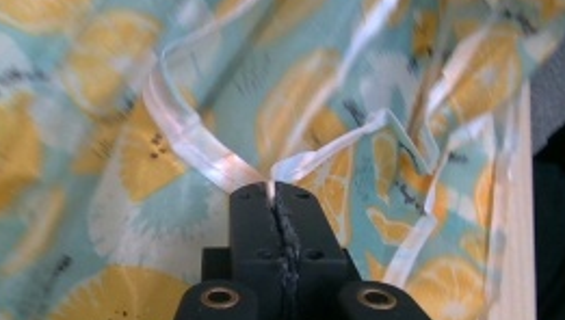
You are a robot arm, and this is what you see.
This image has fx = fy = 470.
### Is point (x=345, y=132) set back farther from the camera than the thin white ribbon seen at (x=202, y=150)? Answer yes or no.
yes

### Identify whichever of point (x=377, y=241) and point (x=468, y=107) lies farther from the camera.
point (x=468, y=107)

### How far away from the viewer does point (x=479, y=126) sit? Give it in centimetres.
24.0 centimetres

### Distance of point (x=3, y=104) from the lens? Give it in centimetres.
19.7 centimetres

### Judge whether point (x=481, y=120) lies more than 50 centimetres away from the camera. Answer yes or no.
no

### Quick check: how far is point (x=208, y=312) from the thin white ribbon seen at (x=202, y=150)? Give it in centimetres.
10.5 centimetres

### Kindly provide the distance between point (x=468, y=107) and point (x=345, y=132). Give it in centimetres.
7.3 centimetres

